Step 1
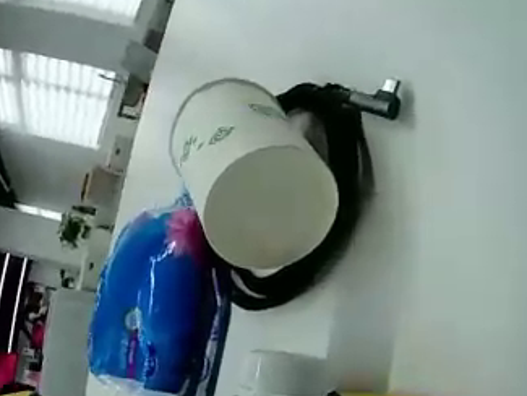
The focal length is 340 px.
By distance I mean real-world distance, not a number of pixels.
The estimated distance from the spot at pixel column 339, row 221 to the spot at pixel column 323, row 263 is 23 millimetres.
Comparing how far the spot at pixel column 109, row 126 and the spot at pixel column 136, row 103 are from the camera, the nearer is the spot at pixel column 136, row 103.
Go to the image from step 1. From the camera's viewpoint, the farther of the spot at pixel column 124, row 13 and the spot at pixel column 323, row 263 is the spot at pixel column 124, row 13.
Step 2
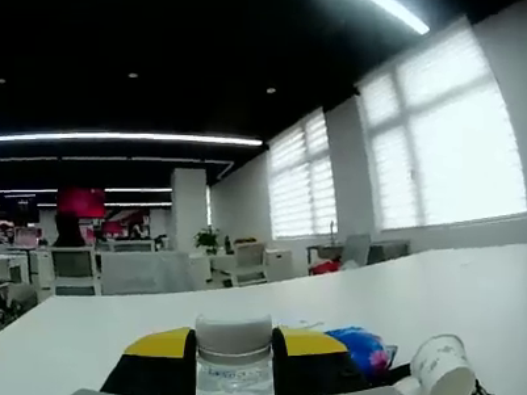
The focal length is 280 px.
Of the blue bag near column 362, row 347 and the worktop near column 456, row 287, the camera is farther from the worktop.
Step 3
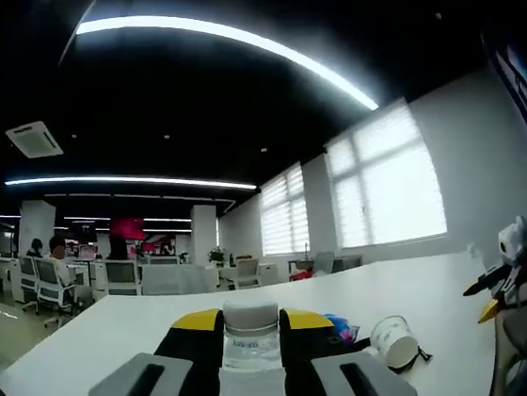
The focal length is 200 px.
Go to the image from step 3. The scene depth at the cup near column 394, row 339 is 184 millimetres.
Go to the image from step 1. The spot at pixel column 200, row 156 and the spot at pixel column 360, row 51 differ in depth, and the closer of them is the spot at pixel column 200, row 156.
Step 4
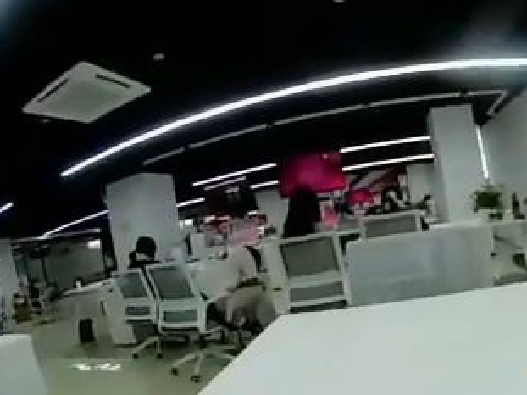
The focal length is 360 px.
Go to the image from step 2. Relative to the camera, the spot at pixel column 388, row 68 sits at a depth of 2604 millimetres.
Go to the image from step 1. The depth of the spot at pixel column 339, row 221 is 171 millimetres.
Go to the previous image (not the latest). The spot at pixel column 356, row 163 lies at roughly 2679 millimetres from the camera.
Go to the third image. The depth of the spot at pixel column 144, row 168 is 3542 millimetres.
